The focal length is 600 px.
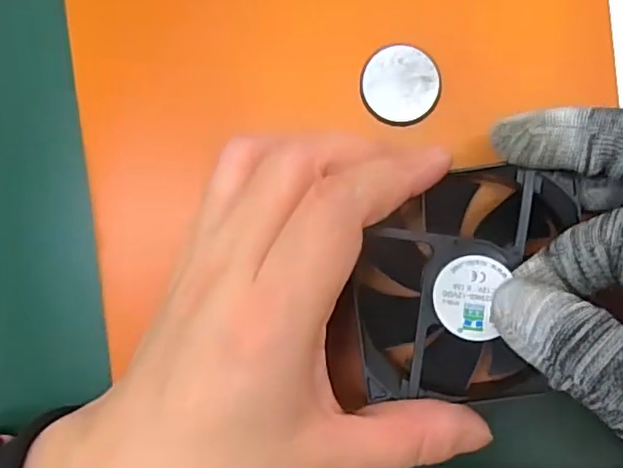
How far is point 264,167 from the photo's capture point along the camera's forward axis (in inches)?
7.38

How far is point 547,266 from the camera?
17.6 cm

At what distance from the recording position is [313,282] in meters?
0.17

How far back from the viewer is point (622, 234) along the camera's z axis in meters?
0.16

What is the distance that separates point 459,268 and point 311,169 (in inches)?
2.25

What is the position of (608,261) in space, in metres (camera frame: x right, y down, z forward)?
(0.086, 0.008, 0.166)

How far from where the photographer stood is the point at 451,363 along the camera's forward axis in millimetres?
219

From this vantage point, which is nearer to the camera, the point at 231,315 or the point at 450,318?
the point at 231,315

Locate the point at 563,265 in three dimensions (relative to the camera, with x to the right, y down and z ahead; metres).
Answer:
(0.075, 0.009, 0.173)

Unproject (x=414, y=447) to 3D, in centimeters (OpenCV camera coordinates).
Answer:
(3.3, 6.8, 18.7)

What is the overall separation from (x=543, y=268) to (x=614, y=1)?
114 millimetres

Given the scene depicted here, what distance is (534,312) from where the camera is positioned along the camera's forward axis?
16.6cm

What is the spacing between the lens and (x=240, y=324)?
17.1 centimetres

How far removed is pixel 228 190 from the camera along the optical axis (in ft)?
0.63

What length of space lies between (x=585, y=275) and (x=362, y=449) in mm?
87

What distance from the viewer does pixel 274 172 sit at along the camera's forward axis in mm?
185

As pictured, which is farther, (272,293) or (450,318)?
(450,318)

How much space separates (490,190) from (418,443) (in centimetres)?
9.6

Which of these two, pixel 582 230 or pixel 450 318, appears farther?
pixel 450 318

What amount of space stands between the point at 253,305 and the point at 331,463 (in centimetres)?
5.7

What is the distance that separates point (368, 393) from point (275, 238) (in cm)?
6.5
